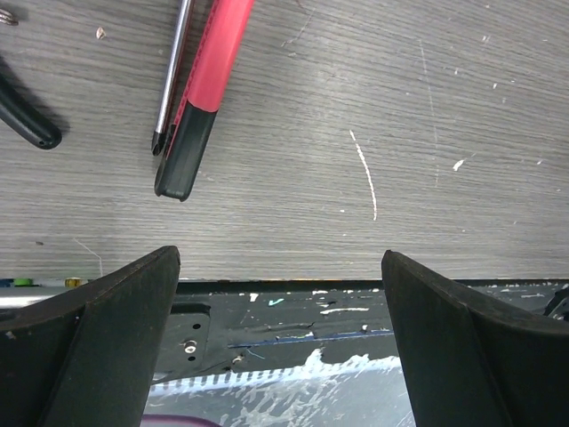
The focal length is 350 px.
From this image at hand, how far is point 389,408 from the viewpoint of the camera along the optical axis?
0.464 meters

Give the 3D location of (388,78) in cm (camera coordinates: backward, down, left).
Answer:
(-20.2, -7.9, -6.1)

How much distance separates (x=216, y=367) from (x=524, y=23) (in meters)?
0.338

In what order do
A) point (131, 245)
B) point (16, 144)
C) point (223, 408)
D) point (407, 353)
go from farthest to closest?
point (223, 408)
point (131, 245)
point (16, 144)
point (407, 353)

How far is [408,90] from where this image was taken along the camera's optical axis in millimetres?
210

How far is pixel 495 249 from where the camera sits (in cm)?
32.7

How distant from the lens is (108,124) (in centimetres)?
17.6

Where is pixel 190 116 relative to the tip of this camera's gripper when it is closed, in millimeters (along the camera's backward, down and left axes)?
(-11, -63, 41)

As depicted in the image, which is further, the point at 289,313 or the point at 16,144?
the point at 289,313

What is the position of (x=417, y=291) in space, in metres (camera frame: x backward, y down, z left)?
(-0.111, 0.024, -0.042)

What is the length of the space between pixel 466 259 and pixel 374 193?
0.141 m

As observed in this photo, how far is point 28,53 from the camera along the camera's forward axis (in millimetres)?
151

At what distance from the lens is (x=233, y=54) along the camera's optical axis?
15.3cm

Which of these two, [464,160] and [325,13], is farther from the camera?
[464,160]

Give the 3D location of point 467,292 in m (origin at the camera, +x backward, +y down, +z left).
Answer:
(-0.097, 0.022, -0.051)

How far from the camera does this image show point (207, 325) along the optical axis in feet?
0.908

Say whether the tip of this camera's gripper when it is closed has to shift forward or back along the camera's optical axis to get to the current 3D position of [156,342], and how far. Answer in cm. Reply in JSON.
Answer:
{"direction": "back", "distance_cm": 2.5}

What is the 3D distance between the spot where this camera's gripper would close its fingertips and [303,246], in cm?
11.2

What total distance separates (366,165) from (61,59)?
178 millimetres

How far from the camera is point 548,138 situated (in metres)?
0.263

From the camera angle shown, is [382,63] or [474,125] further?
[474,125]

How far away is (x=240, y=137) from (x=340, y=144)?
6.4 centimetres

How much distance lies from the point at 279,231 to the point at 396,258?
0.404 feet

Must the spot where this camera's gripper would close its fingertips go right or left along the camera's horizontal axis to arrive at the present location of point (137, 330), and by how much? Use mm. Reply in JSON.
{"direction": "left", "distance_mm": 43}

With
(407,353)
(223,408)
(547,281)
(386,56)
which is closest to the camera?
(407,353)

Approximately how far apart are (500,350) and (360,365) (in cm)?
33.9

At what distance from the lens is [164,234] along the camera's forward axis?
222mm
